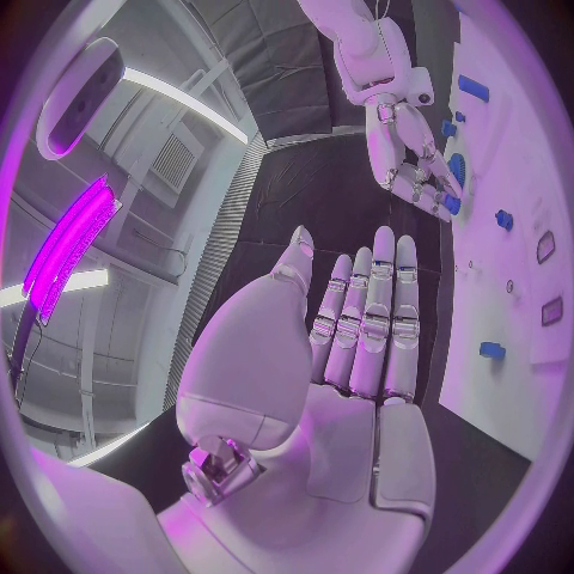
Q: Give me the depth of the spot at pixel x=168, y=263.
A: 1.65 m
Q: From where this photo was taken, how far away is the spot at pixel x=336, y=177?
A: 0.89 m
Q: Between the spot at pixel x=164, y=379 and the spot at pixel x=225, y=160, what's the distance?
A: 2.10 m
Q: In three-dimensional space, how far apart are the spot at pixel x=336, y=177 and the spot at pixel x=162, y=274?
A: 1.91 m
Q: Estimate depth: the spot at pixel x=225, y=160.
A: 1.69 m
Q: Looking at this photo, what's the depth of the spot at pixel x=164, y=379?
A: 1.22 m
Q: Quick one: depth of the spot at pixel x=172, y=256?
A: 1.63 m
Q: What's the length of the vector from the spot at pixel x=168, y=263 to the spot at pixel x=172, y=256?
A: 0.11 m
